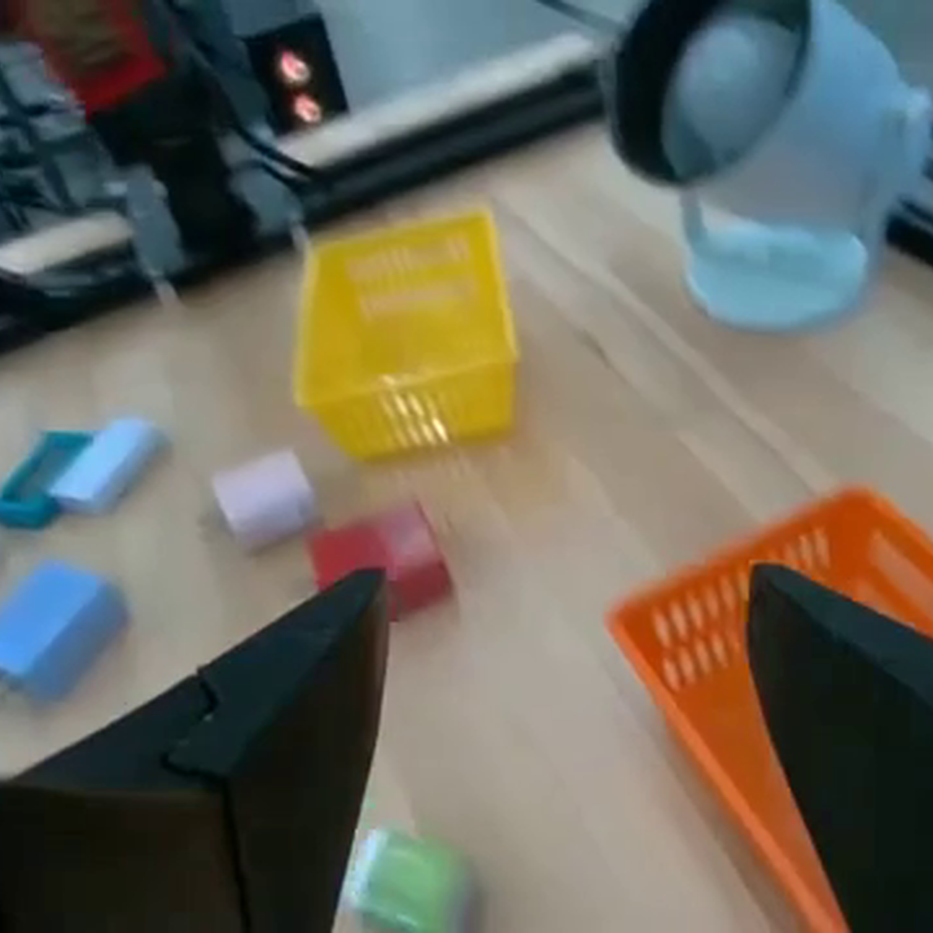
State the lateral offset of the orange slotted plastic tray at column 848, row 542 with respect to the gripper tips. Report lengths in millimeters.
120 millimeters right, approximately.
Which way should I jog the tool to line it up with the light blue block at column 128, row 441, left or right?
Left!
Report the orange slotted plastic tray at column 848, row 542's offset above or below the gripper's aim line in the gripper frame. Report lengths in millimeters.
Move the gripper 83 millimeters down.
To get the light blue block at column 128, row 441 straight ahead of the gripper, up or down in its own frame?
The gripper should go down.
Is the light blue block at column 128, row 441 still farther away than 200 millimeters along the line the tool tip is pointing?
Yes.
